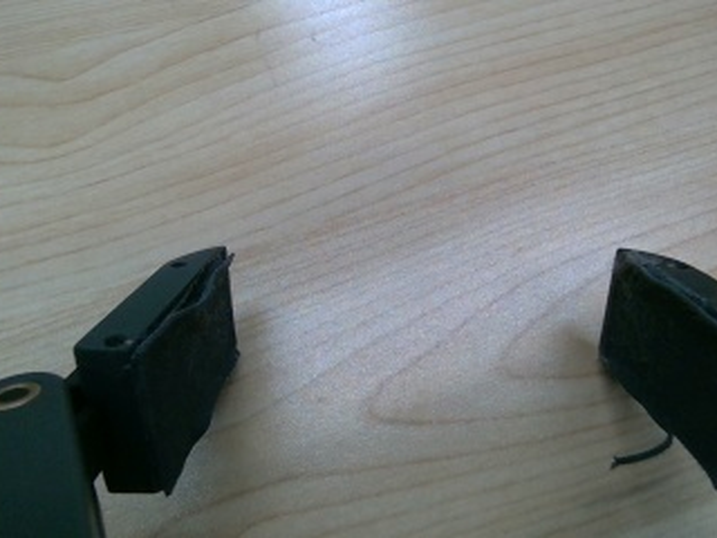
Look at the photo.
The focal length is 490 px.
Looking at this photo, what's the depth of the surface at x=236, y=395 (mm)? Tell me briefly.
Around 101 mm.

Distance of the surface at x=404, y=122 from camera < 57 mm? Return a boolean.
false

Range to the surface at x=579, y=483 (mm)? Tell me briefly.
That's 90 mm.

For this image, determine the depth of the surface at x=489, y=214. [mm] Tell me briefly.
Looks like 118 mm.

Range to the surface at x=182, y=234 (mm)? Tell me briefly.
Roughly 119 mm from the viewpoint.

how far is it the surface at x=341, y=229 to the surface at x=489, y=214
[mm] Tell me briefly.
Somewhere around 36 mm.

what's the real distance the surface at x=182, y=234 to the surface at x=236, y=395
[mm] Tell me briefly.
roughly 43 mm

So how far is the surface at x=579, y=483 from the surface at x=404, y=122 (mm)? Tell me briefly.
95 mm

